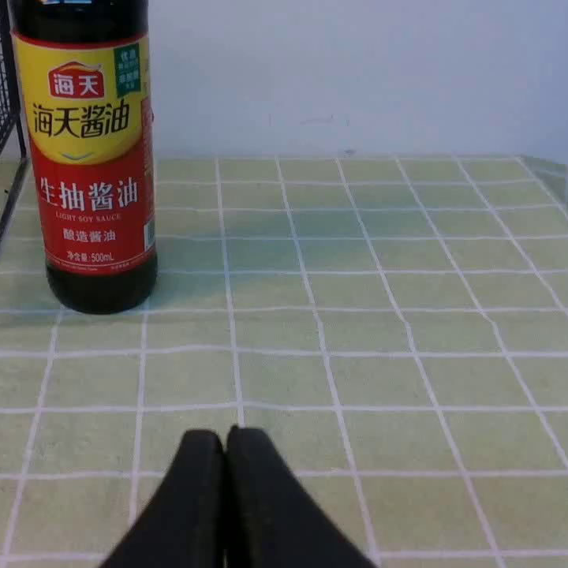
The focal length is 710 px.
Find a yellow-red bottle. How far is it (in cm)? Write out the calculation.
Position in the image: (95, 157)
Edge pixels: (32, 158), (152, 153)
Apparent size = √((152 − 32)² + (158 − 153)²) = 120 px
True size ≈ 5.8 cm
Depth = focal length × true size / apparent size = 710 × 5.8 / 120 = 34.3 cm
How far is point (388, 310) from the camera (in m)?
0.409
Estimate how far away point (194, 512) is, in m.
0.087
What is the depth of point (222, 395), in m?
0.349
